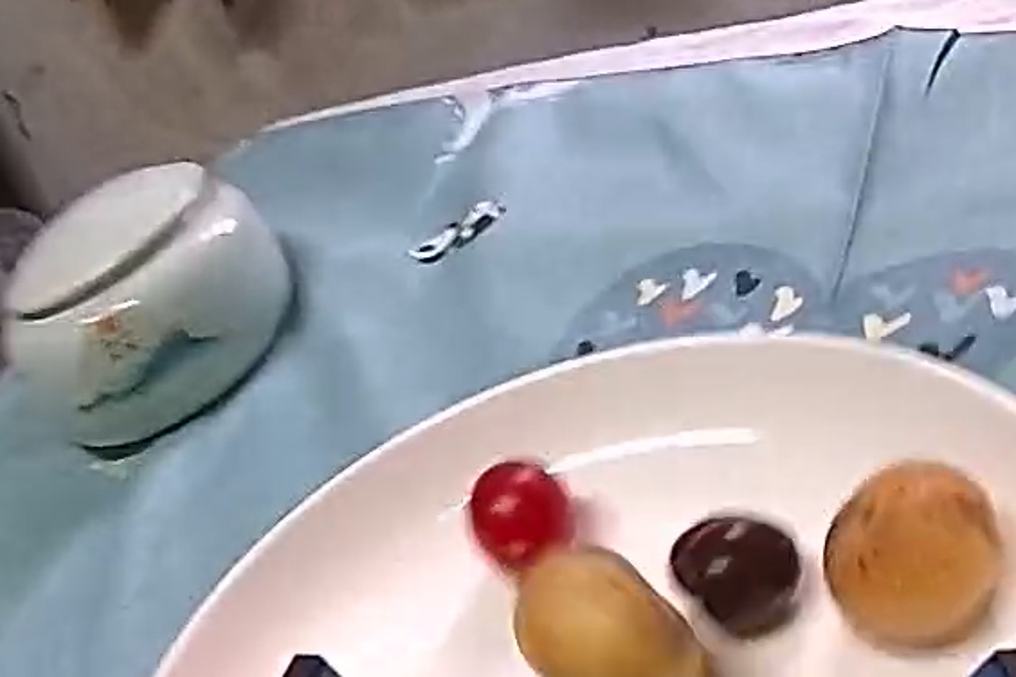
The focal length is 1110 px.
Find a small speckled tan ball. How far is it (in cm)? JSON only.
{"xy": [914, 542], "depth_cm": 23.2}
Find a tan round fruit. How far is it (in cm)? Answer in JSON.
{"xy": [593, 623], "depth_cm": 24.3}
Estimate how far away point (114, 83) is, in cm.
130.4
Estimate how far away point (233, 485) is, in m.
0.392
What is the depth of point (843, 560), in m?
0.240
